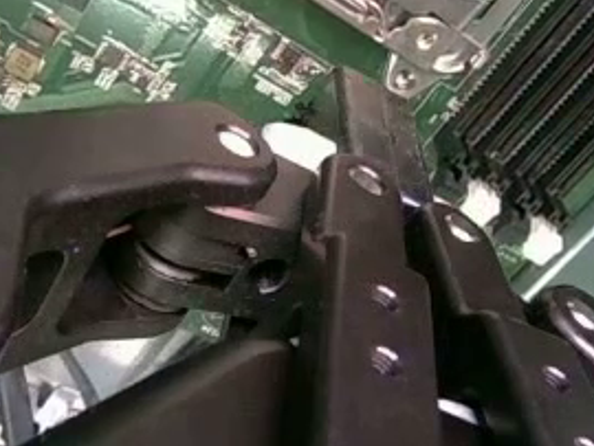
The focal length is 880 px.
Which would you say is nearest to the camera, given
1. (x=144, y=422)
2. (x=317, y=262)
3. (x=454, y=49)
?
(x=144, y=422)

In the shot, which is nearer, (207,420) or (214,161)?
(207,420)

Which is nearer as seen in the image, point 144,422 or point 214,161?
point 144,422

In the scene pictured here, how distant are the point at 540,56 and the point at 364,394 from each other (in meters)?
0.145

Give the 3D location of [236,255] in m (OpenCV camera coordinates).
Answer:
(-0.008, 0.004, 0.113)

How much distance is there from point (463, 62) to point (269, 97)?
4.6 cm

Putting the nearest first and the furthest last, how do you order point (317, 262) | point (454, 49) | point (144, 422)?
point (144, 422)
point (317, 262)
point (454, 49)

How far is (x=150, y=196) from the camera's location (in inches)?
3.91

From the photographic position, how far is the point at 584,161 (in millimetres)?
218

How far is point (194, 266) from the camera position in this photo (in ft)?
0.364

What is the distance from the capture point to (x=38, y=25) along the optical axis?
7.65 inches

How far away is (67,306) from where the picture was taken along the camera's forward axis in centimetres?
10.3

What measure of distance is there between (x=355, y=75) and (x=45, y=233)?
0.282 ft

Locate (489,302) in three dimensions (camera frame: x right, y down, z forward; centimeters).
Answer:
(2.5, 1.0, 11.2)

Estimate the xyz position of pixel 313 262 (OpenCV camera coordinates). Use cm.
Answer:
(0.2, 0.4, 10.1)

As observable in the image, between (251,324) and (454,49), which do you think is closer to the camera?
(251,324)

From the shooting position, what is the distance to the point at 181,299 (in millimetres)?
111

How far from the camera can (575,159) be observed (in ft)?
0.714

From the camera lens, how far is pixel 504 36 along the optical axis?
0.651 feet

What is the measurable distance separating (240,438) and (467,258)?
5.5 cm

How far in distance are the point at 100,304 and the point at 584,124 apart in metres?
0.146

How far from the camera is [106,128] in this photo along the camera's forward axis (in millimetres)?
101

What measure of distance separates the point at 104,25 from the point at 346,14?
0.055 metres
